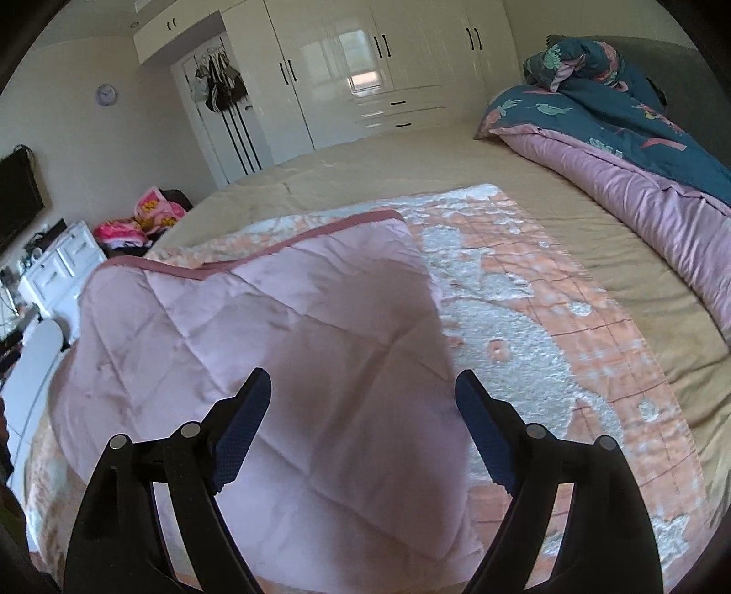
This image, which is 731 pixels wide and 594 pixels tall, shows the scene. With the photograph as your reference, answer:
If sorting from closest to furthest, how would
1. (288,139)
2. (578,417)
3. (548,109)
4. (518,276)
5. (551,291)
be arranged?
1. (578,417)
2. (551,291)
3. (518,276)
4. (548,109)
5. (288,139)

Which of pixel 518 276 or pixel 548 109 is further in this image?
pixel 548 109

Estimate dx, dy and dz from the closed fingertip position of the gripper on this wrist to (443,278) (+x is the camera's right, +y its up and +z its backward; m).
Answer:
(0.092, 0.062, -0.191)

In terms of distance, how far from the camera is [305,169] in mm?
1027

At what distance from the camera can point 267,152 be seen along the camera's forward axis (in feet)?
8.591

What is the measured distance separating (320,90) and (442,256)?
2292 mm

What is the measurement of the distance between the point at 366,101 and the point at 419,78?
498 millimetres

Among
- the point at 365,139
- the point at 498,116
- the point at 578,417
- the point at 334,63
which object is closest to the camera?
the point at 578,417

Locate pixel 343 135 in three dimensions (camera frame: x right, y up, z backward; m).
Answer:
(-0.170, 1.418, -2.108)

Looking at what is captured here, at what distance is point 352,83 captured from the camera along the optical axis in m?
1.794

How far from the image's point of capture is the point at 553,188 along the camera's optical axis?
18.31 inches

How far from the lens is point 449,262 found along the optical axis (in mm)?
339

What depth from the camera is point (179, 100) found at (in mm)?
2037

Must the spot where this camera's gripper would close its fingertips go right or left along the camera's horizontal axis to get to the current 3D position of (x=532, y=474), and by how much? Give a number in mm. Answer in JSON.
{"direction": "right", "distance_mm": 41}

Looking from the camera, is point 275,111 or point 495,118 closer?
point 495,118

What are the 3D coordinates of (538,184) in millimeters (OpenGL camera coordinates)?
(382, 253, -487)

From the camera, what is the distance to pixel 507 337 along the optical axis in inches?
9.30

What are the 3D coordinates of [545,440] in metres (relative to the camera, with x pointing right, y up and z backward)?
(0.053, -0.041, -0.061)

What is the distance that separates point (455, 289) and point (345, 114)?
2.303 metres

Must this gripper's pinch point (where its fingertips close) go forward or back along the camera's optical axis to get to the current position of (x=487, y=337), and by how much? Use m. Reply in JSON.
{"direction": "forward", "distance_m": 0.114}

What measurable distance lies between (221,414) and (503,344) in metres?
0.233

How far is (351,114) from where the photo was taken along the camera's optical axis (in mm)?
1984

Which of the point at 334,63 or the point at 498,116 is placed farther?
the point at 334,63

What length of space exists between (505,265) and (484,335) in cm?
11.6

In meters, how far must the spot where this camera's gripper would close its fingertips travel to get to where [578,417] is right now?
0.175

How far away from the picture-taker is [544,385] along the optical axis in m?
0.188

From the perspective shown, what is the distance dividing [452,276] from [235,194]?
42.82 inches
